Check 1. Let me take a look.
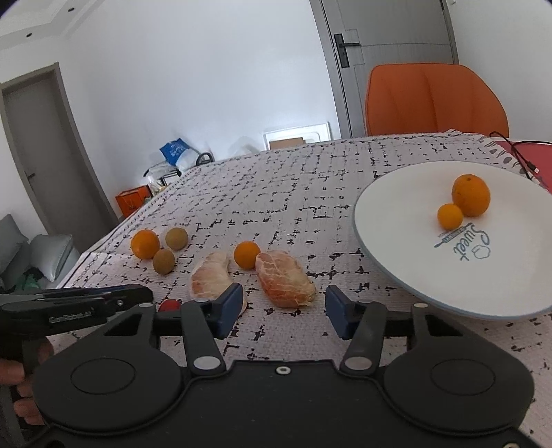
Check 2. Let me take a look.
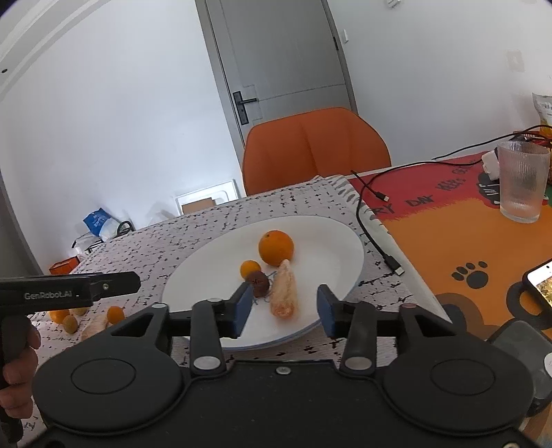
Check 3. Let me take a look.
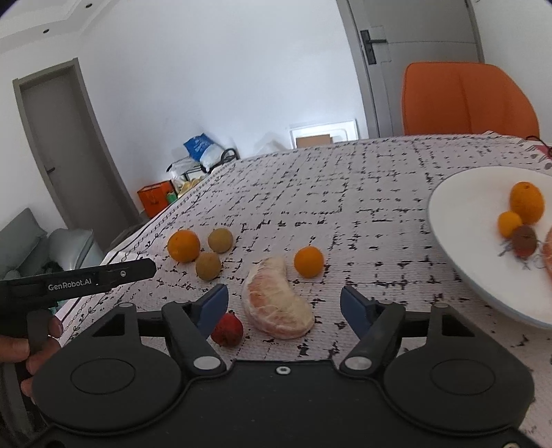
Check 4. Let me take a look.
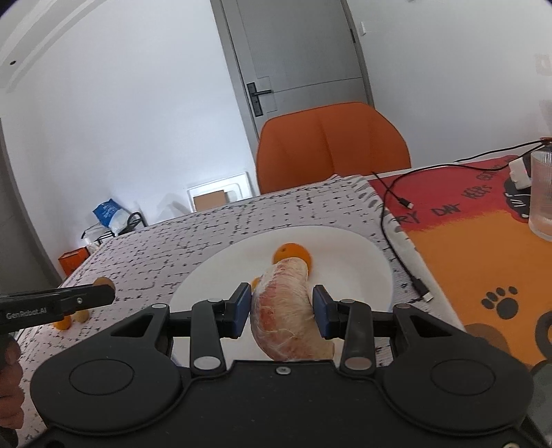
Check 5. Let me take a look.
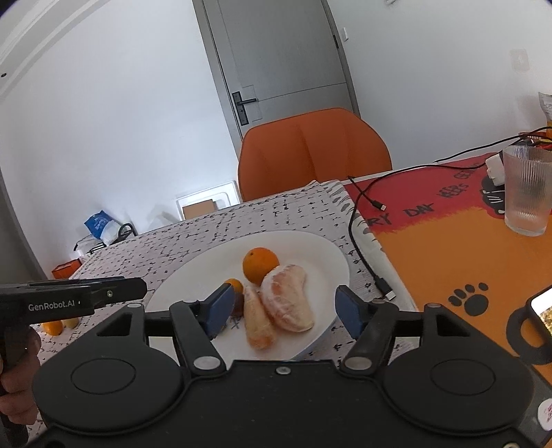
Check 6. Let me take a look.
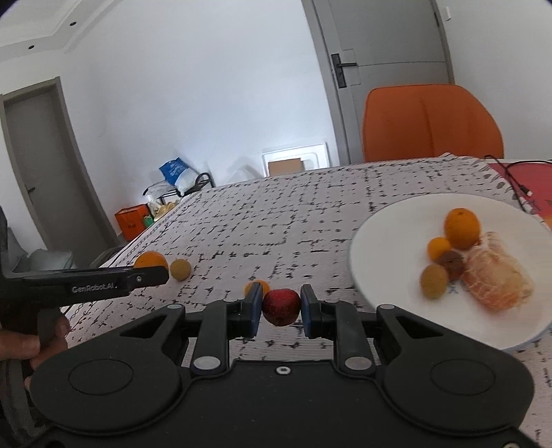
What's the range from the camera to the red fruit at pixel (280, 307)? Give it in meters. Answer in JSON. {"result_m": 0.11}
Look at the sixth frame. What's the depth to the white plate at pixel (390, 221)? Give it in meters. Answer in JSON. {"result_m": 0.25}
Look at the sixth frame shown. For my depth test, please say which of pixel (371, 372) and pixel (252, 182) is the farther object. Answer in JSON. {"result": "pixel (252, 182)"}
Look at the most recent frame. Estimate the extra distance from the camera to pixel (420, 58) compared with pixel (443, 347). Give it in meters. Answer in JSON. {"result_m": 1.14}
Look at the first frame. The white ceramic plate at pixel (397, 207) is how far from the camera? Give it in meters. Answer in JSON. {"result_m": 0.22}
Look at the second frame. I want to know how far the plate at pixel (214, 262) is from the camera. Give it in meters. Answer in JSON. {"result_m": 0.30}
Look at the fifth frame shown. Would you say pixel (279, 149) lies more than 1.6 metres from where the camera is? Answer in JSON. {"result": false}
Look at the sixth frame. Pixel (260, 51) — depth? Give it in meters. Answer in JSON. {"result_m": 1.42}
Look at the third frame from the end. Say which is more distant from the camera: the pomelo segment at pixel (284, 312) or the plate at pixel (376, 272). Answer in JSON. {"result": "plate"}
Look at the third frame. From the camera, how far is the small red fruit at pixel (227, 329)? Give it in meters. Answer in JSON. {"result_m": 0.16}
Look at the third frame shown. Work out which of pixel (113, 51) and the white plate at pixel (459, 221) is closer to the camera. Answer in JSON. {"result": "white plate at pixel (459, 221)"}
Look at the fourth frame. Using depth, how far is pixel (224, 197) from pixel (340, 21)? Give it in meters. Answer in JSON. {"result_m": 1.49}
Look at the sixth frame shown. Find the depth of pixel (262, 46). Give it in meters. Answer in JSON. {"result_m": 1.39}
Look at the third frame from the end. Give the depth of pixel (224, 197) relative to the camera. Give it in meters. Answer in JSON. {"result_m": 1.76}
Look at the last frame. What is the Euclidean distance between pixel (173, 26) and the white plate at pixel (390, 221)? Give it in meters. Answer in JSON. {"result_m": 2.12}
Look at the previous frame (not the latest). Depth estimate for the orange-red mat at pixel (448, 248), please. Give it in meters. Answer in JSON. {"result_m": 0.25}
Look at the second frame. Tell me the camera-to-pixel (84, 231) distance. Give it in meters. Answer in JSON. {"result_m": 1.82}
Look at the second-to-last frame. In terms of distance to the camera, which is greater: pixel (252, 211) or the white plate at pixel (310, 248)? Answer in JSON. {"result": "pixel (252, 211)"}
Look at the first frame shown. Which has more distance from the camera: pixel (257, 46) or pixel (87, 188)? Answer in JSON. {"result": "pixel (87, 188)"}
